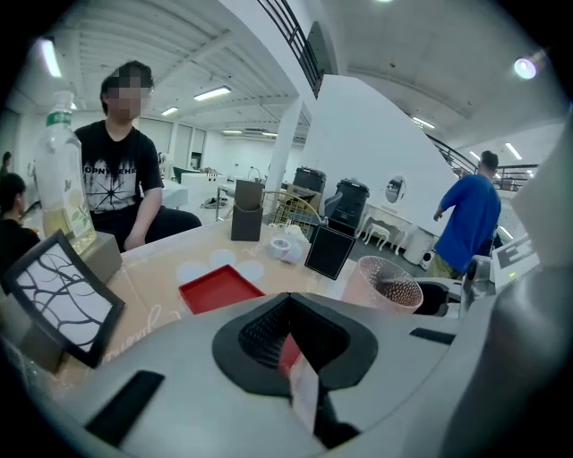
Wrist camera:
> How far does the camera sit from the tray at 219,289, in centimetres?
That's 20.5 centimetres.
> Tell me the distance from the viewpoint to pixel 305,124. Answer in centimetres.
326.2 centimetres or so.
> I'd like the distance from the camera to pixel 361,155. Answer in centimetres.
It's roughly 240.7 centimetres from the lens.
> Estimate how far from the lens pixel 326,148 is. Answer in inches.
Maybe 103.1 inches.
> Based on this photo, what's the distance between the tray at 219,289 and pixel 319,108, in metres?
3.699 metres
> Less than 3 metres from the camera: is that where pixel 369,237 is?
yes
